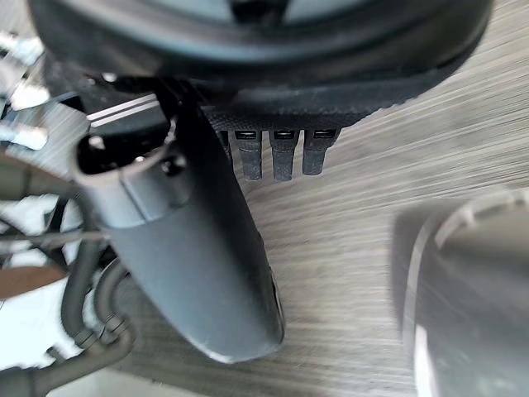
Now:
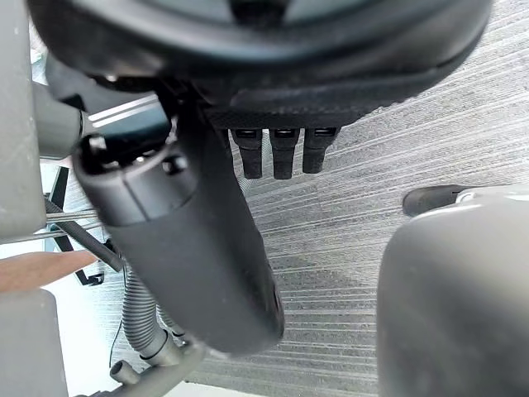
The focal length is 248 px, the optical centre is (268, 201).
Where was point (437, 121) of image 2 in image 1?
[342, 167]
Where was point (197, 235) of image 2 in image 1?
on the gripper
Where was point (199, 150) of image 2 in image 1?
on the gripper
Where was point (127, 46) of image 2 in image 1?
on the gripper
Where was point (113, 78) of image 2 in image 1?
on the gripper
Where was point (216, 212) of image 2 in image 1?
on the gripper
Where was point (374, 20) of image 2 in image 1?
on the gripper
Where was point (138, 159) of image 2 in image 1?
on the gripper
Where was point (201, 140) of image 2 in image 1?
on the gripper
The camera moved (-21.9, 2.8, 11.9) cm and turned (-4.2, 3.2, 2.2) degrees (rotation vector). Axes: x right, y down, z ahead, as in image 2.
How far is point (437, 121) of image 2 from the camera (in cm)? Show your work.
In image 1: (342, 167)
Lens distortion: small
Without the rotation = (342, 167) rotated by (4.2, -3.2, -2.2) degrees = (326, 146)
Disparity in x = 326 - 437 = -111 px
Pixels from centre = 326 - 268 = 58 px
Depth = (focal length * move right - pixels from centre * move ahead) / disparity = (248 * (-21.9) - 58 * 11.9) / (-111) = (-5431.2 - 690.2) / (-111) = -6121.4 / (-111) = 55.1 cm
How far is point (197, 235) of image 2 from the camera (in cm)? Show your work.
In image 1: it moves with the camera, so can't triangulate
Estimated depth ≈ 6.3 cm
